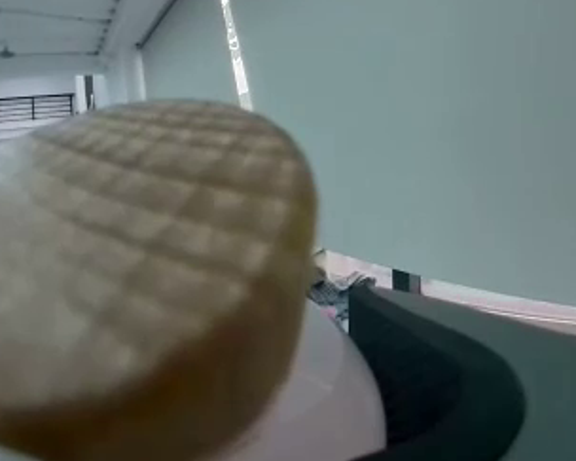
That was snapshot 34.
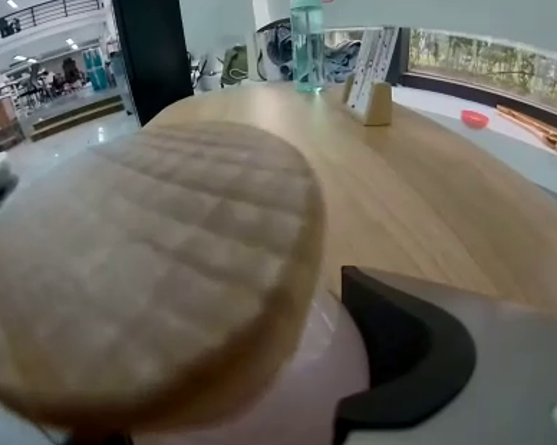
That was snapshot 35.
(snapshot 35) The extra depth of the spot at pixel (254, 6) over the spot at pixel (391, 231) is 76.1 centimetres.
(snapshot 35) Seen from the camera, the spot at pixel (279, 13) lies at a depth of 85.1 centimetres.
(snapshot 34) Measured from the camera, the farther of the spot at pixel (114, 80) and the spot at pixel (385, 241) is the spot at pixel (114, 80).
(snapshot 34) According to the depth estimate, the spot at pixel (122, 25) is 208.8 centimetres from the camera.
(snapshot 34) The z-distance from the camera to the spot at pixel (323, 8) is 99.0 centimetres.
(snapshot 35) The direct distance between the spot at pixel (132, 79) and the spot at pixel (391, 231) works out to 144.7 centimetres.
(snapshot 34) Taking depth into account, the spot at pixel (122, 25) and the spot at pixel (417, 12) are 288.1 centimetres apart.
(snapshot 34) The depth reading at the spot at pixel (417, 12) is 77.2 centimetres.
